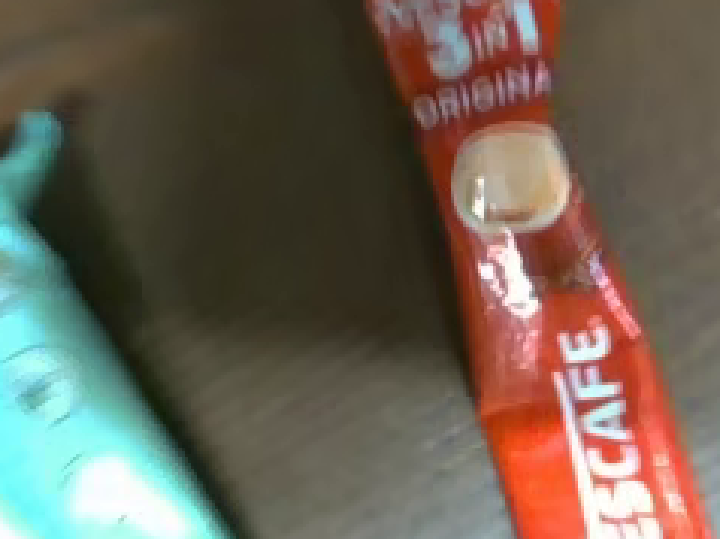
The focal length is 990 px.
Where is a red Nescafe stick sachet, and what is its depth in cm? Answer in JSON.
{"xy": [533, 295], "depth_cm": 15.3}
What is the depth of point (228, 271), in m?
0.177
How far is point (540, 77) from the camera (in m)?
0.151
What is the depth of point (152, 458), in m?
0.158
